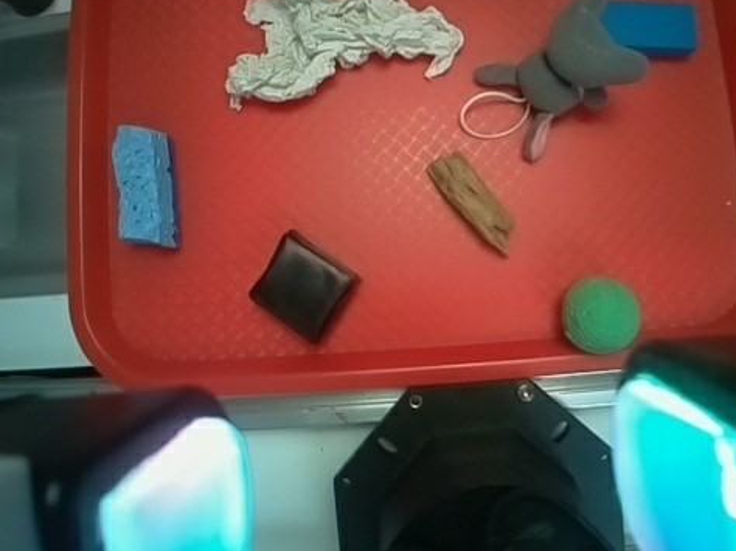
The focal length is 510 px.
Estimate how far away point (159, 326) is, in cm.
28.2
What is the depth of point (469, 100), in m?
0.294
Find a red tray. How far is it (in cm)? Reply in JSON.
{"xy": [413, 353], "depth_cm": 27.9}
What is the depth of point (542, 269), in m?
0.287
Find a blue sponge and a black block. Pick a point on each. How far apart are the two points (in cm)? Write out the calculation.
Blue sponge: pixel (146, 185), depth ≈ 27.2 cm
Black block: pixel (305, 286), depth ≈ 26.5 cm
Offset across the image ≈ 10.4 cm
Depth offset = 27.2 - 26.5 = 0.7 cm
Straight-line distance = √(offset across the image² + depth offset²) = √(10.4² + 0.7²) = 10.4 cm
